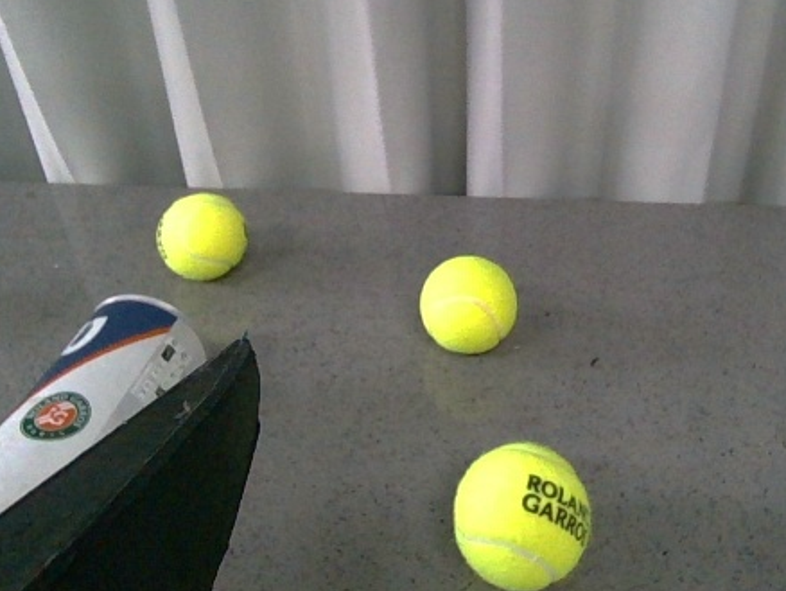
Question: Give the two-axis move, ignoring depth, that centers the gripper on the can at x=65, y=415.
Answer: 22 cm to the left, then 21 cm down

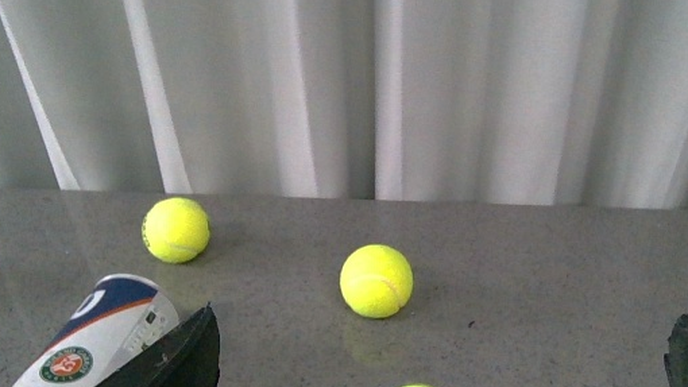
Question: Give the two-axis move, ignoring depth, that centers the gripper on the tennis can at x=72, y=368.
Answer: 22 cm to the left, then 21 cm down

